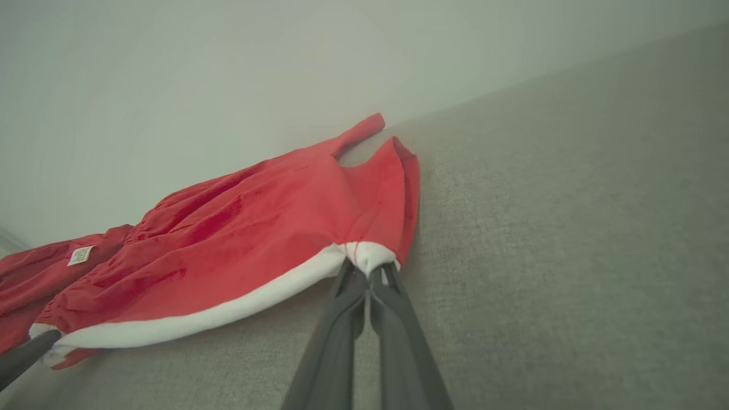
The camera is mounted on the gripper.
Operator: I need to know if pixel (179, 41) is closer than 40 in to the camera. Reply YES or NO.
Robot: YES
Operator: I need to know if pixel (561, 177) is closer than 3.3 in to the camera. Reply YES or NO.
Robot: NO
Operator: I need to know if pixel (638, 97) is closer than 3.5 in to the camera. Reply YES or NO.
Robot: NO
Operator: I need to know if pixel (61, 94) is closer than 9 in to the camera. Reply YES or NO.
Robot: NO
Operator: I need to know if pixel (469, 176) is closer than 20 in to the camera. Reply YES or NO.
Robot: YES
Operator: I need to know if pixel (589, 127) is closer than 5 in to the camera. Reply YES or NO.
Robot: NO
